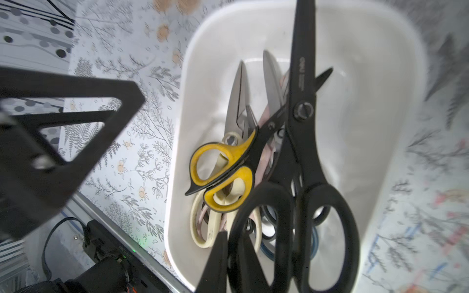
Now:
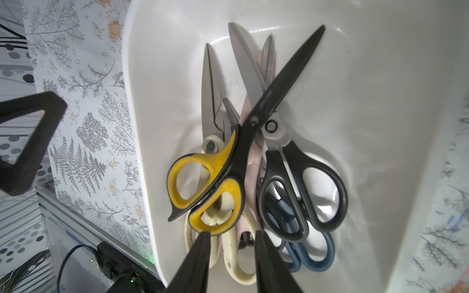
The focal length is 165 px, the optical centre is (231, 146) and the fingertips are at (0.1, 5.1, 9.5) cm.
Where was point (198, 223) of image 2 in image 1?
[210, 200]
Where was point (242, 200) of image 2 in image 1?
[251, 187]
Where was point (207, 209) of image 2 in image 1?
[219, 191]
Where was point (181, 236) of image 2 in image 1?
[188, 214]
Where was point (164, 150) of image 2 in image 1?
[193, 135]
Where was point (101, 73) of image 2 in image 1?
[141, 64]
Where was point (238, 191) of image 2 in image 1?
[250, 178]
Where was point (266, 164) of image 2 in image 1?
[272, 163]
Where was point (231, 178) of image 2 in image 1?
[247, 167]
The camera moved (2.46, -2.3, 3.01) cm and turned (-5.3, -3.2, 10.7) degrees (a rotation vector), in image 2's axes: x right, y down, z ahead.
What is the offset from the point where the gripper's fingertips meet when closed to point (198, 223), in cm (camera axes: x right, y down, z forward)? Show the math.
Same point in image 1: (210, 200)
Lens distortion: small
Corrected for the turn = (210, 200) rotated by (5.3, 3.2, -10.7) degrees = (228, 185)
Shift in y = 185 − 223 = -38 px
Pixels from centre = 185 − 146 = 39 px
Depth = (focal length × move down − pixels from centre × move ahead) / shift = (165 × (-2.3) − 39 × 3.01) / (-38) = (-379.5 − 117.39) / (-38) = -496.89 / (-38) = 13.1 cm
Right of the camera ≈ -2.7 cm
Down from the camera ≈ 5.7 cm
From the fingertips = (right, down, depth) − fingertips = (-2.7, 5.7, 13.1) − (0.1, 5.1, 9.5) = (-2.8, 0.6, 3.6) cm
Is that point where the fingertips would close? no
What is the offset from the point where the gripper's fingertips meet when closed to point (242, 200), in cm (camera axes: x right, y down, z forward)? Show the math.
Same point in image 1: (251, 187)
Lens distortion: small
Corrected for the turn = (251, 187) rotated by (5.3, 3.2, -10.7) degrees = (266, 166)
Shift in y = 166 − 200 = -34 px
Pixels from centre = 166 − 146 = 20 px
Depth = (focal length × move down − pixels from centre × move ahead) / shift = (165 × (-2.3) − 20 × 3.01) / (-34) = (-379.5 − 60.2) / (-34) = -439.7 / (-34) = 12.9 cm
Right of the camera ≈ 0.8 cm
Down from the camera ≈ 3.9 cm
From the fingertips = (right, down, depth) − fingertips = (0.8, 3.9, 12.9) − (0.1, 5.1, 9.5) = (0.7, -1.2, 3.4) cm
Is that point where the fingertips would close? no
